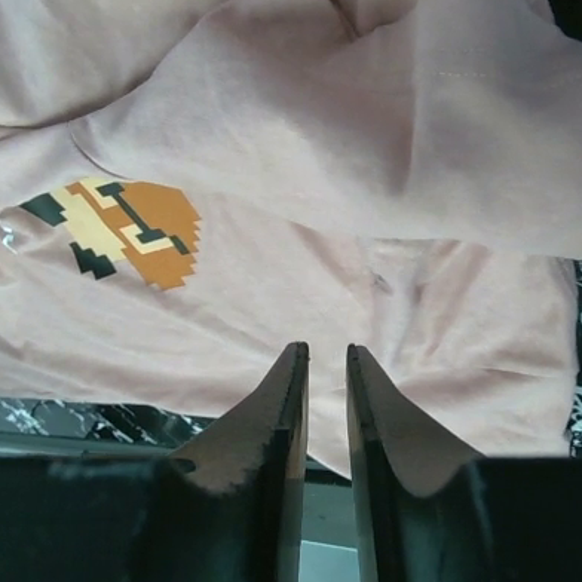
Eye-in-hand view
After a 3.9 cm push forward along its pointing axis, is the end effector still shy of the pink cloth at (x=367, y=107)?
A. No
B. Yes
B. Yes
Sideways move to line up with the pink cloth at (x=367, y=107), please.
Right: 13 mm.
